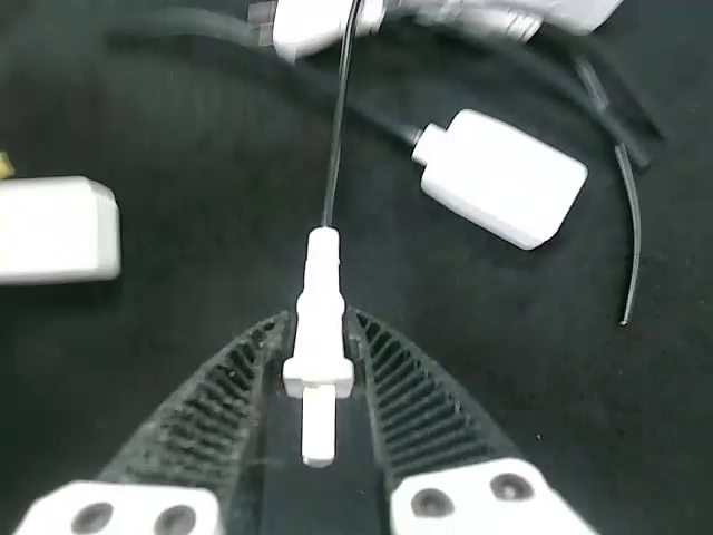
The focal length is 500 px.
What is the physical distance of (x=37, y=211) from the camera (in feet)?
0.550

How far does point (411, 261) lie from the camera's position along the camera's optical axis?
187 mm

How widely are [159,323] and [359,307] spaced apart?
0.071m

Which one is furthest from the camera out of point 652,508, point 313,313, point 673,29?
point 673,29

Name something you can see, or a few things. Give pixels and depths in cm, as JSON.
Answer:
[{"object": "white plug", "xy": [316, 358], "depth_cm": 11.8}]

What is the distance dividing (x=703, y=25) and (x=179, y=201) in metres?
0.217

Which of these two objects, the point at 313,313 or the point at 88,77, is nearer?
the point at 313,313

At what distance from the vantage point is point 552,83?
196 millimetres

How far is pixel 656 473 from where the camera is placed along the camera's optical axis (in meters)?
0.182

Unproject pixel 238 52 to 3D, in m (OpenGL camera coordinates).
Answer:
(-0.043, 0.079, -0.194)

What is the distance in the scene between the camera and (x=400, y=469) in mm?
83

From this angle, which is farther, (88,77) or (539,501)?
(88,77)

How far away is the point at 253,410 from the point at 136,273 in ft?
0.354

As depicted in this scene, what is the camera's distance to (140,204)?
7.30 inches

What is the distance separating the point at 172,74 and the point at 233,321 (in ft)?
0.315

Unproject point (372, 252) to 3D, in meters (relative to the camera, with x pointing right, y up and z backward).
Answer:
(0.008, 0.003, -0.187)

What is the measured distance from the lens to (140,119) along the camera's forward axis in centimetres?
18.9

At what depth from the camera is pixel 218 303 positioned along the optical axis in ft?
0.598
